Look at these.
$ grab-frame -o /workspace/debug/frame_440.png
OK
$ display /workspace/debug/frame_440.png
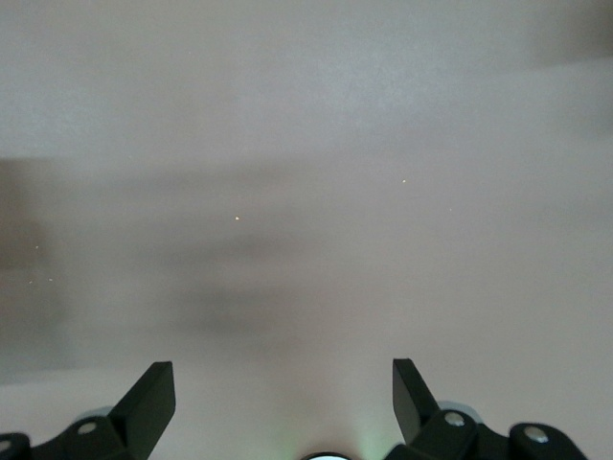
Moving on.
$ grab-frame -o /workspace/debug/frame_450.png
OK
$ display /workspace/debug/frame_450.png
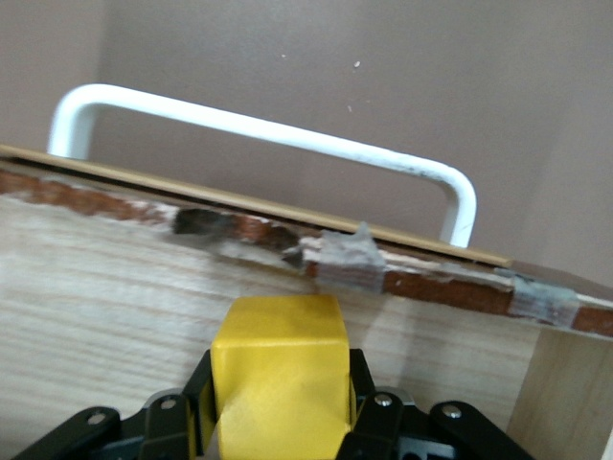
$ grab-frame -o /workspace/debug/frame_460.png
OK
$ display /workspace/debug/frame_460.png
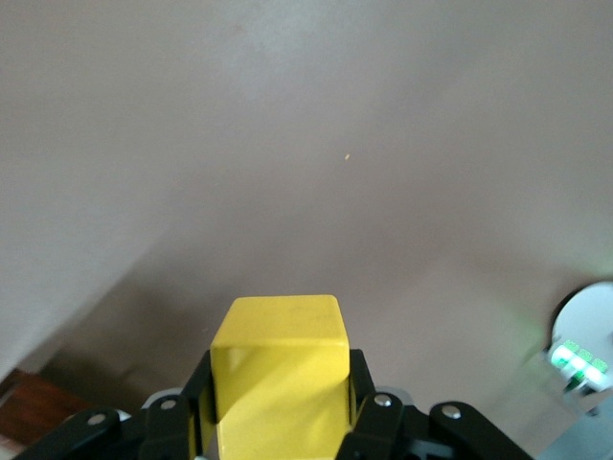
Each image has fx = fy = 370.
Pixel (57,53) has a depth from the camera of forty centimetres.
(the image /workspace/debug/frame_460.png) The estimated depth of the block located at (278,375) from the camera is thirteen centimetres.
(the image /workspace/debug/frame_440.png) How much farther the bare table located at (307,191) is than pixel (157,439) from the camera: forty centimetres.
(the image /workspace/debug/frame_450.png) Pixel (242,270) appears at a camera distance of seventeen centimetres.
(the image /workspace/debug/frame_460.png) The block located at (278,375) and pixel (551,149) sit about fifty-seven centimetres from each other.
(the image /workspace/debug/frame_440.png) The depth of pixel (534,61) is forty-eight centimetres.
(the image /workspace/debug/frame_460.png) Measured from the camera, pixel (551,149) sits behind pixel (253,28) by eleven centimetres.
